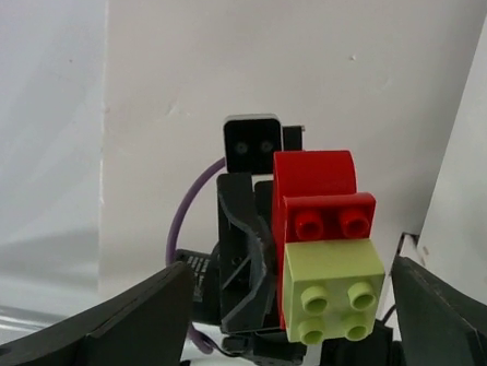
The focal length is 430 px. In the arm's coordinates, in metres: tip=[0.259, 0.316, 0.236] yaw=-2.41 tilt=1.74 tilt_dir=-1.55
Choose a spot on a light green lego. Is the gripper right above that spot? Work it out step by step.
Light green lego: pixel (333, 279)
Spot straight below the gripper: (292, 267)
Gap right in the image ≈ 0.004 m
Gap up in the image ≈ -0.015 m
Image right, in the arm's axes = (cos(yaw), sin(yaw)) = (cos(-2.41), sin(-2.41)) = (-0.744, -0.668)
Image up, in the arm's axes = (-sin(yaw), cos(yaw)) = (0.668, -0.744)
Move = gap right * image right + gap up * image up = 0.004 * (-0.744, -0.668) + (-0.015) * (0.668, -0.744) = (-0.013, 0.008) m
Target = tip + move = (0.259, 0.316) + (-0.013, 0.008) = (0.246, 0.324) m
Distance to move = sqrt((-0.013)^2 + 0.008^2) = 0.015 m
Lined up (within 0.02 m)? 0.015 < 0.02, so yes
